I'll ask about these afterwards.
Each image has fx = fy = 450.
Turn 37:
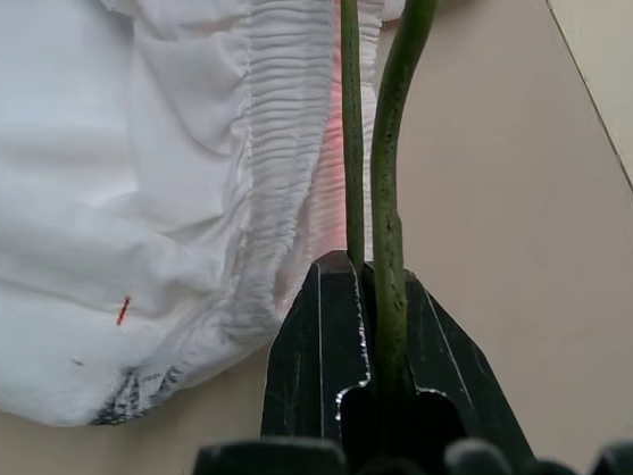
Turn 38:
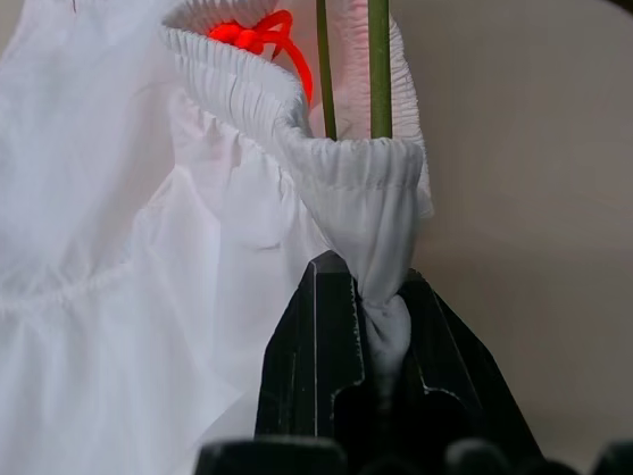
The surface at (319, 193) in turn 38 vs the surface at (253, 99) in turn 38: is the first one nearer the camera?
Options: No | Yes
Yes
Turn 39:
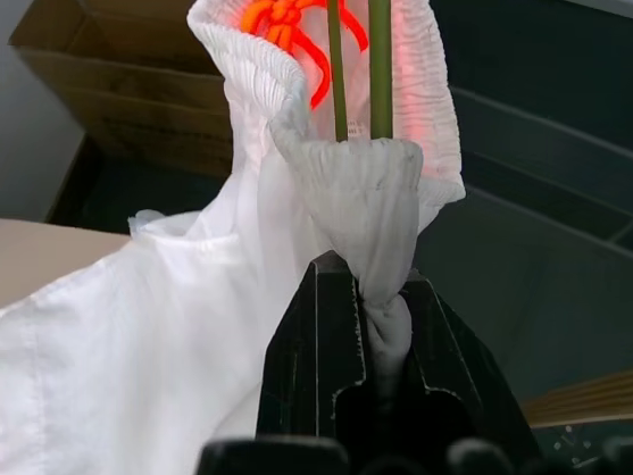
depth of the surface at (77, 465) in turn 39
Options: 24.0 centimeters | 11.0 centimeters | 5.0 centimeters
24.0 centimeters
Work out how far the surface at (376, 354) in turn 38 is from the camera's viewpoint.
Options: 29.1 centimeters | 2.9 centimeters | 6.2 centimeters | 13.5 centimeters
6.2 centimeters
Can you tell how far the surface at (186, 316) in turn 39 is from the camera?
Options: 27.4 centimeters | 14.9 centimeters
27.4 centimeters
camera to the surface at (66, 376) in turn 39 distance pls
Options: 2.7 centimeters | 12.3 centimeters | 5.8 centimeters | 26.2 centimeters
26.2 centimeters
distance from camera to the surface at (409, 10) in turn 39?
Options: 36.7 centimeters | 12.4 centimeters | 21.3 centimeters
12.4 centimeters
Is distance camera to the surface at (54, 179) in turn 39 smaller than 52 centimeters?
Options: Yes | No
No
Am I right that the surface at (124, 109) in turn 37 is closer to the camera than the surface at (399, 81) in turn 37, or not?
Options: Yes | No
No
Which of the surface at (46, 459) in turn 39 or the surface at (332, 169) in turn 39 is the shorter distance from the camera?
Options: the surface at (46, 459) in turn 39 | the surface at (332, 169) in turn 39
the surface at (332, 169) in turn 39
